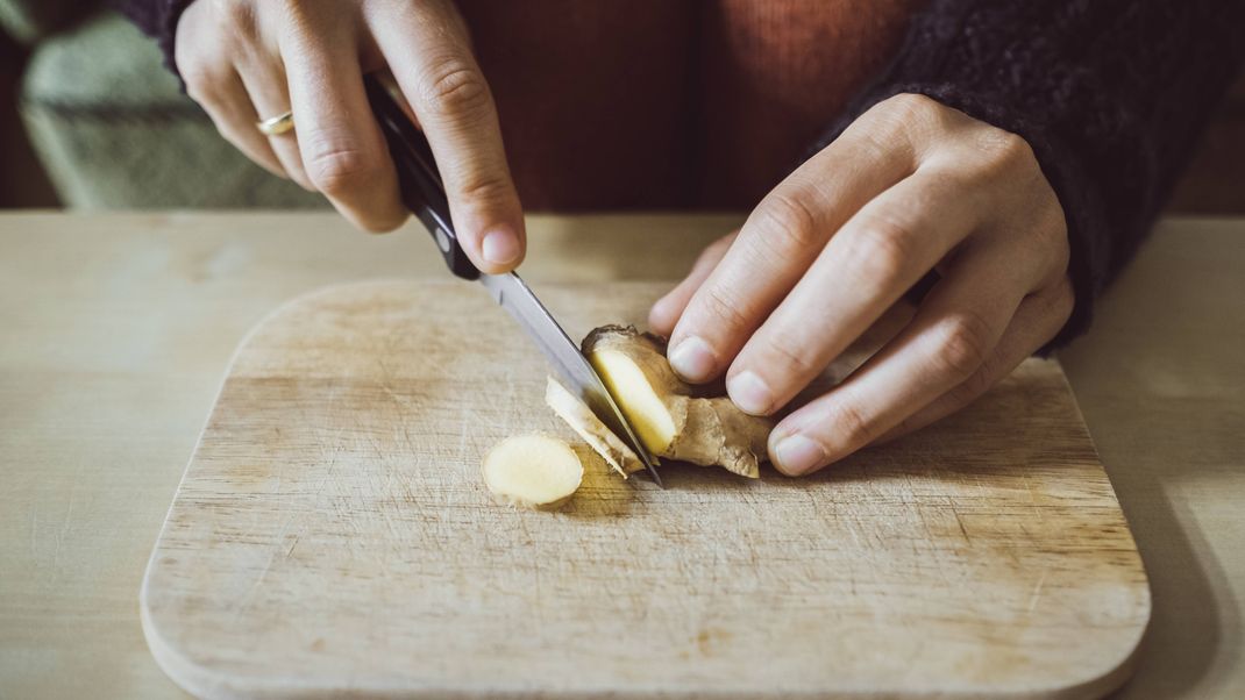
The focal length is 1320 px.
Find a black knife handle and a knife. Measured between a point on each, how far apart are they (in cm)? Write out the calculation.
Black knife handle: pixel (419, 177), depth: about 41.0 cm
Knife: pixel (498, 286), depth: about 41.4 cm
Difference across the image: about 4.2 cm
Depth difference = 41.4 - 41.0 = 0.4 cm
Straight-line distance = sqrt(difference across the image^2 + depth difference^2) = sqrt(4.2^2 + 0.4^2) = 4.2 cm
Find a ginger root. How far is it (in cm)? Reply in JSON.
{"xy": [675, 406], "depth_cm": 37.8}
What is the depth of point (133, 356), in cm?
44.5
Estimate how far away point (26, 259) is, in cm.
49.4
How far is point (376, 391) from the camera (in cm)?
41.4
